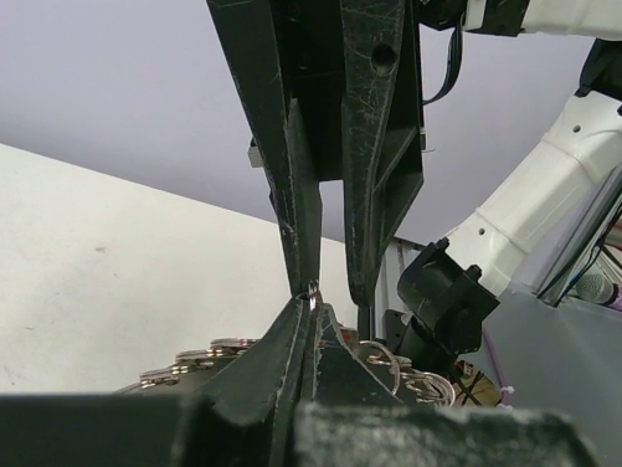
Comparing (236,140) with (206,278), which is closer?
(206,278)

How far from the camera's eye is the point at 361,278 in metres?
0.158

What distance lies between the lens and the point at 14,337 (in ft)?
1.435

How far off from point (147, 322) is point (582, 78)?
0.473 meters

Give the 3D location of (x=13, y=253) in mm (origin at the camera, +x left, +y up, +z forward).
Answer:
(320, -22, 530)

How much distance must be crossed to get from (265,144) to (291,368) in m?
0.096

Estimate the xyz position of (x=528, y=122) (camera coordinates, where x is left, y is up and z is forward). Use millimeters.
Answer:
(-309, 158, 689)

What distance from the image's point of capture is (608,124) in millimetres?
403

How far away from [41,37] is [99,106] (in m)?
0.114

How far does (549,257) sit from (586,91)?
15.70 inches

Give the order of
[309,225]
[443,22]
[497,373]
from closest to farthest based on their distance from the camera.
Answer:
[309,225] → [443,22] → [497,373]

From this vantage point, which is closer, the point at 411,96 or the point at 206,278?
the point at 411,96

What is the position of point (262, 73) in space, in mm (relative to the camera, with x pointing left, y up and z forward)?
(16, 54, 167)

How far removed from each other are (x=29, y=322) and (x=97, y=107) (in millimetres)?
396

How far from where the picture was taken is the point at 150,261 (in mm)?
584

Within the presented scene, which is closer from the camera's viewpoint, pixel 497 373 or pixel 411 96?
pixel 411 96

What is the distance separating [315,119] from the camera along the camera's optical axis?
0.634 ft

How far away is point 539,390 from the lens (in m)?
0.572

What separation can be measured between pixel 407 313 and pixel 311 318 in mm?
503

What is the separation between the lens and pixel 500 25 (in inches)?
10.81

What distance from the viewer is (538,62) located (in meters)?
0.651

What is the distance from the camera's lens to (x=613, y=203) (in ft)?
2.227

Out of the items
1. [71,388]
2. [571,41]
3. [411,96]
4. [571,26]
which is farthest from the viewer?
[571,41]
